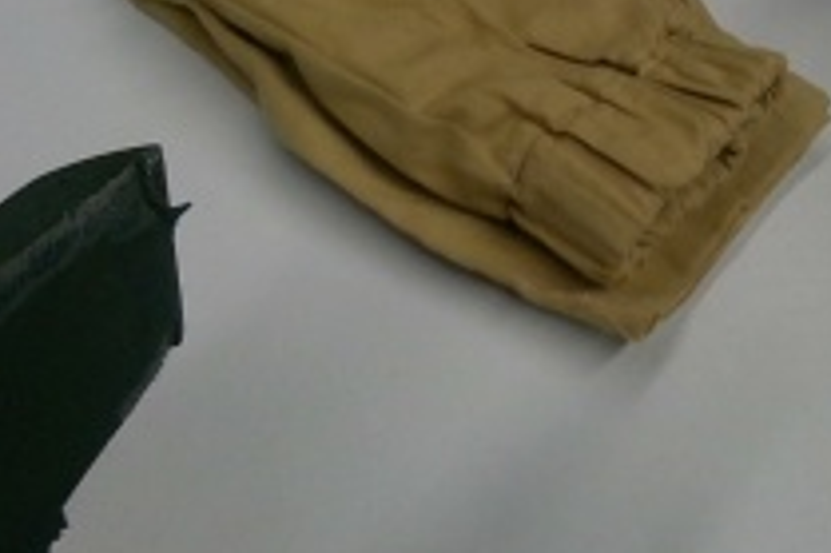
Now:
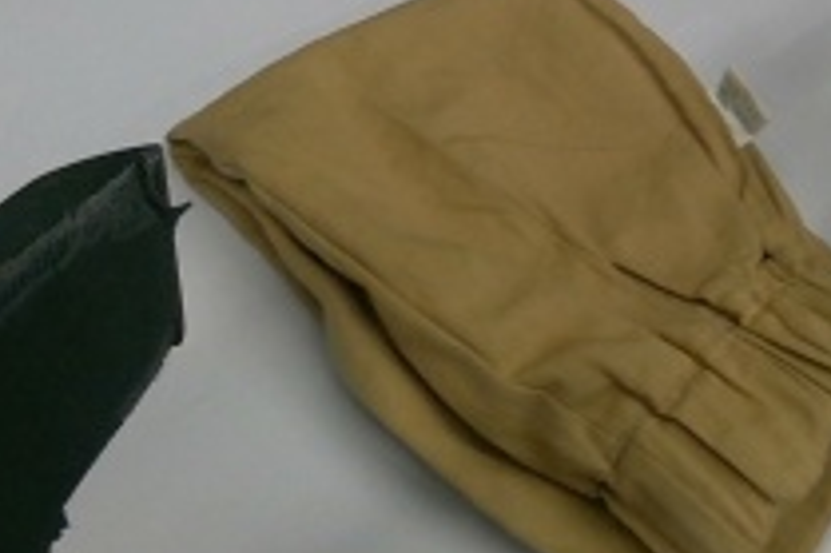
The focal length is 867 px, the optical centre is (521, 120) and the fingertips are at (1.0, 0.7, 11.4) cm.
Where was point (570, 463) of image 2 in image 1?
[478, 183]
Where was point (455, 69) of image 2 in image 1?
out of view
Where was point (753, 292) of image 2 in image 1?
[651, 52]
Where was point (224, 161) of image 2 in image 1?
out of view
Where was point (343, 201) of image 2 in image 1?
out of view
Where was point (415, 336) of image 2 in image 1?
[334, 86]
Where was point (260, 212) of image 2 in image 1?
[194, 4]
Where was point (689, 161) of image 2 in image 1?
out of view
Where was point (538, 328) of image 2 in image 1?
[447, 74]
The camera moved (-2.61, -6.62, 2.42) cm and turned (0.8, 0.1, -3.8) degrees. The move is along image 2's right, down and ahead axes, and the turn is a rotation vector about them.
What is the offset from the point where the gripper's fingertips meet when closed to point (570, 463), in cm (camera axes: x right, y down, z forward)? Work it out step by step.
In image 1: (478, 183)
Lens distortion: small
With the camera's turn undone = (478, 183) rotated by (-0.8, -0.1, 3.8) degrees = (472, 192)
Disparity in y = 192 - 463 = -271 px
Pixels from centre = 192 - 120 = 72 px
Depth = (focal length · move down - pixels from centre · move ahead) / disparity = (867 · (-6.62) - 72 · 2.42) / (-271) = (-5739.54 - 174.24) / (-271) = -5913.78 / (-271) = 21.8 cm
Right of the camera = (x - centre x) · depth / focal length = (570 - 521) · 21.8 / 867 = 1.2 cm
Down from the camera = (y - centre y) · depth / focal length = (463 - 120) · 21.8 / 867 = 8.6 cm
From the fingertips = (right, down, depth) - fingertips = (1.2, 8.6, 21.8) - (1.0, 0.7, 11.4) = (0.2, 7.9, 10.4) cm
Between the fingers? no
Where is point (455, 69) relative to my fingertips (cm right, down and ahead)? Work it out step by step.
In image 1: out of view, so can't triangulate
Depth by eye ≈ 31.7 cm
Right of the camera = (x - centre x) · depth / focal length = (455 - 521) · 31.7 / 867 = -2.4 cm
Down from the camera = (y - centre y) · depth / focal length = (69 - 120) · 31.7 / 867 = -1.9 cm
From the fingertips = (right, down, depth) - fingertips = (-2.4, -1.9, 31.7) - (1.0, 0.7, 11.4) = (-3.4, -2.6, 20.3) cm
Between the fingers? no
